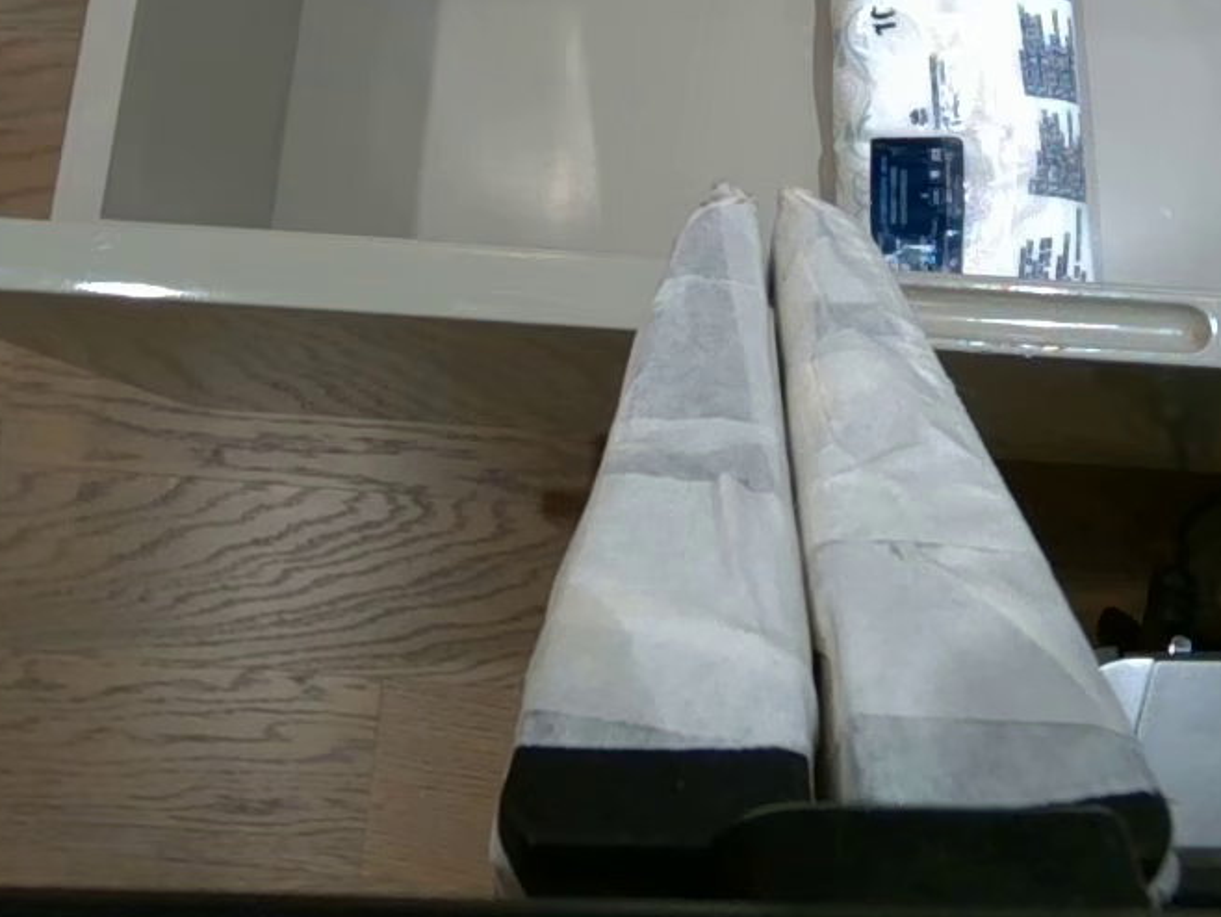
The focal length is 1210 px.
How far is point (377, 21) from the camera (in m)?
0.535
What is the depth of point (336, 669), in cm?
84.3
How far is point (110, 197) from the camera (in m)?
0.359
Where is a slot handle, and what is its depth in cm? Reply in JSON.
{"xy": [1080, 322], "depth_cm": 29.5}
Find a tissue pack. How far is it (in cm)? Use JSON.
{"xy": [963, 103], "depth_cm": 48.9}
